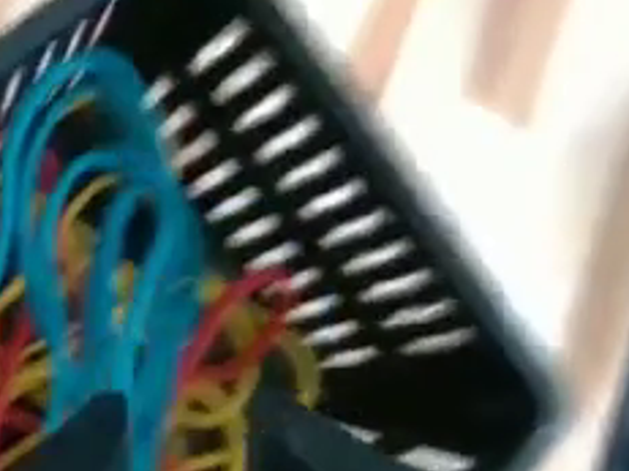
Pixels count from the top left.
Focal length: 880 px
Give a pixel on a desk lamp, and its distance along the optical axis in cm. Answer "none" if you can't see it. none
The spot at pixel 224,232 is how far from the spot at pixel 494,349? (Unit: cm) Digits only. 5.7
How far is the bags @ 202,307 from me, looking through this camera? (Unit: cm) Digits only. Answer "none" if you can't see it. none
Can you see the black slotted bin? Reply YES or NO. YES
